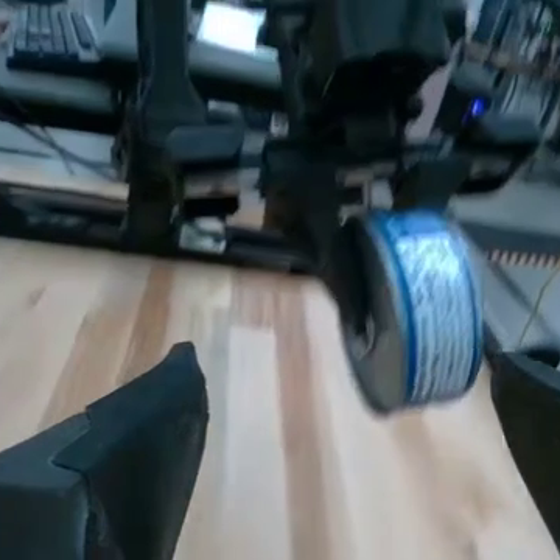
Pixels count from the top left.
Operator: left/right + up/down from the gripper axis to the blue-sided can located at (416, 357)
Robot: 26 mm right and 31 mm down
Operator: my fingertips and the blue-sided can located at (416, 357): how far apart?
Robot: ~73 mm
